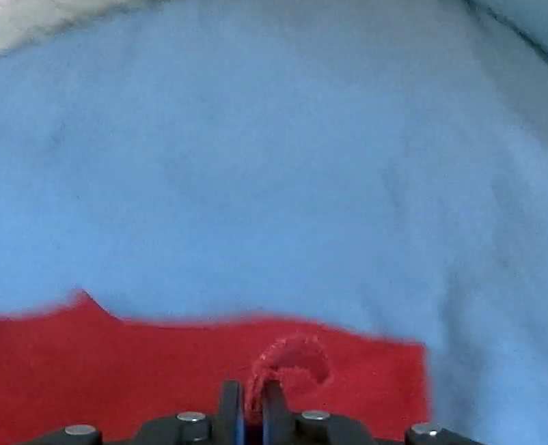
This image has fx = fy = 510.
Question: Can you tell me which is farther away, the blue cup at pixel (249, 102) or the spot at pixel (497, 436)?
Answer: not in this picture

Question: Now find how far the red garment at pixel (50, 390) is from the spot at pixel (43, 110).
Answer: 0.454 m

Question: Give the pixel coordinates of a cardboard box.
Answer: can't see any cardboard box

